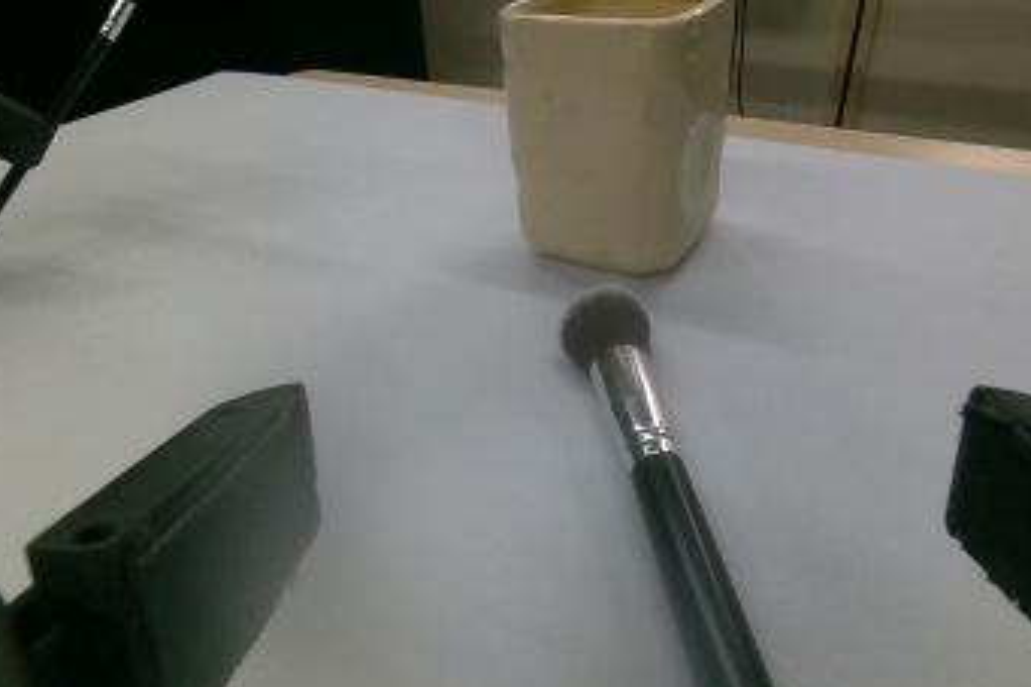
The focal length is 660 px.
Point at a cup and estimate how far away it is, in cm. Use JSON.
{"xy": [612, 62], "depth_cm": 24.1}
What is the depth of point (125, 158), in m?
0.47
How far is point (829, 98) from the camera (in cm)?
139.1
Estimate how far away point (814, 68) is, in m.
1.36
